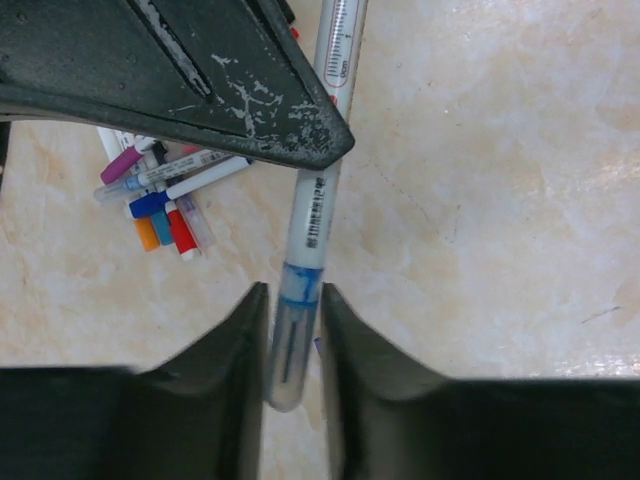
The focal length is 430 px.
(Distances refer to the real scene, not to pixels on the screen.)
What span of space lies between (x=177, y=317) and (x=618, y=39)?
0.34 metres

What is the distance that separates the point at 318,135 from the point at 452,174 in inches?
7.06

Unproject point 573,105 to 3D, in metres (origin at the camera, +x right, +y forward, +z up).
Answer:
(0.137, 0.241, 0.073)

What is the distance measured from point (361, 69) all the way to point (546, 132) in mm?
115

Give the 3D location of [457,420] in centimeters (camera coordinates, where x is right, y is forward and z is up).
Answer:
(1.3, 4.1, -1.7)

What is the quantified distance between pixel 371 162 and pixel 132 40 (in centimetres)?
20.5

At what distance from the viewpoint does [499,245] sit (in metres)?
0.26

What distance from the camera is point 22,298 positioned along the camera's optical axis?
408 millimetres

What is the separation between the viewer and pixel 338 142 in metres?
0.11

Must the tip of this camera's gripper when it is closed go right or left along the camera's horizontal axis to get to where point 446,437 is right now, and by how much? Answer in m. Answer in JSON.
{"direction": "right", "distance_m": 0.021}

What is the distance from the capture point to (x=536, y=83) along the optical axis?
24.5 centimetres

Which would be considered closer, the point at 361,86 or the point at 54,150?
the point at 361,86

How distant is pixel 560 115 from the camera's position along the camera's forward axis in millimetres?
243

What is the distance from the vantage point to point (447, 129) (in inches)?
10.36

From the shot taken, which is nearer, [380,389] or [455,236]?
[380,389]

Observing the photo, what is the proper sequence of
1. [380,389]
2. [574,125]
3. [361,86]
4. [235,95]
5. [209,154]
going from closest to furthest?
[380,389] < [235,95] < [574,125] < [361,86] < [209,154]

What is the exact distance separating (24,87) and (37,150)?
1.201 feet

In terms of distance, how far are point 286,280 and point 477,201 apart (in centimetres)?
18.1

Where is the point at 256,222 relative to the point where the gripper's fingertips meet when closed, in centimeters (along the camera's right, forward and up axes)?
(-3.8, 16.4, 3.2)

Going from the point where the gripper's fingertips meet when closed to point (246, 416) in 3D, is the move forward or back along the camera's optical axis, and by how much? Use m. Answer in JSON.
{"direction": "back", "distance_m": 0.060}

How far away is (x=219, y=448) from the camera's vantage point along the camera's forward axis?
0.06 meters

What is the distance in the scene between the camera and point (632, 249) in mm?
239

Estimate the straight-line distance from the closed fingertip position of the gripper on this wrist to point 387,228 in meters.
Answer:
0.14

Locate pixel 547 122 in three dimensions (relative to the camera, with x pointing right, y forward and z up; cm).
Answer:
(12.6, 24.6, 6.5)

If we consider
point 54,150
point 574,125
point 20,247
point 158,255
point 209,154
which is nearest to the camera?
point 574,125

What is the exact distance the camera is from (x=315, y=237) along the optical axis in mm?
116

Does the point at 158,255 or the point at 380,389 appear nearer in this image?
the point at 380,389
